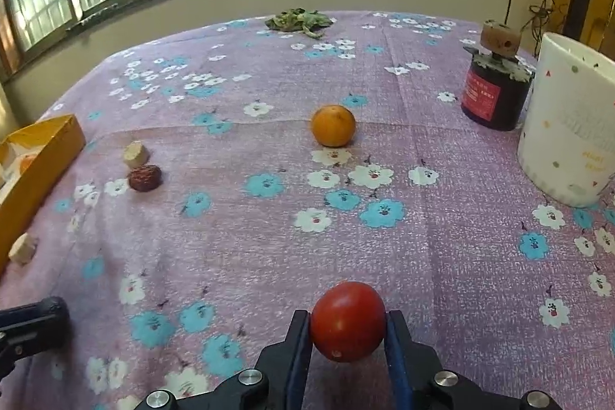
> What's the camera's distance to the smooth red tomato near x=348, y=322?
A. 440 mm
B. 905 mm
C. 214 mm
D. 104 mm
D.
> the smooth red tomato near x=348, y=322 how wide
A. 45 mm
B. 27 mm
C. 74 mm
B.
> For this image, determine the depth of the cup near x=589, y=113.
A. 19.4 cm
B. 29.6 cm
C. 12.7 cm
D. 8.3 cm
C.
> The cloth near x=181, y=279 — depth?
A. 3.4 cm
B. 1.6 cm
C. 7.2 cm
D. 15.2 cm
D.
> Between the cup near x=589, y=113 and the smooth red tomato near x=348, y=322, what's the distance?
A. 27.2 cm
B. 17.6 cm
B.
